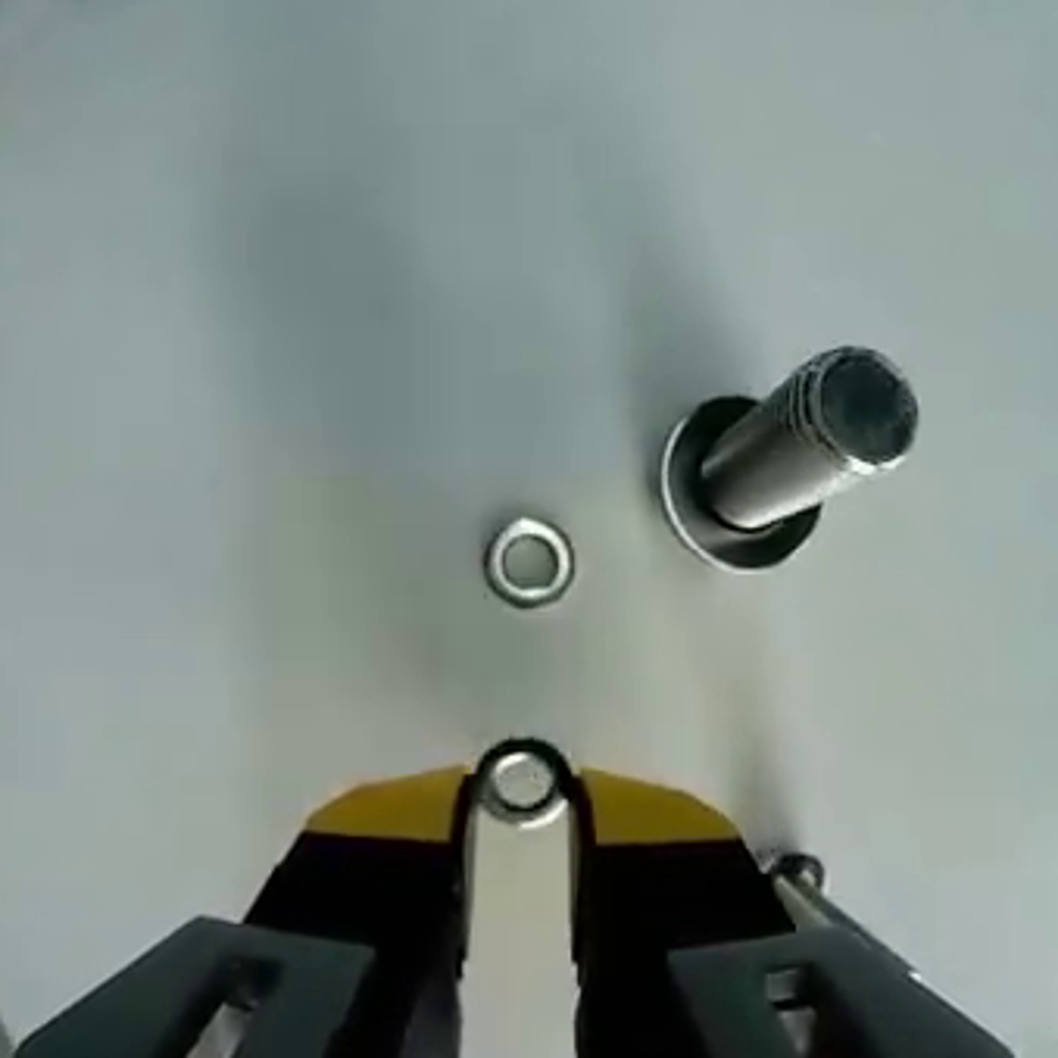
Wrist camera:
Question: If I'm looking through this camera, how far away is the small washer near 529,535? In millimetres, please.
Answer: approximately 143 mm

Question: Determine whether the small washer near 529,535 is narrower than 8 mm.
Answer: no

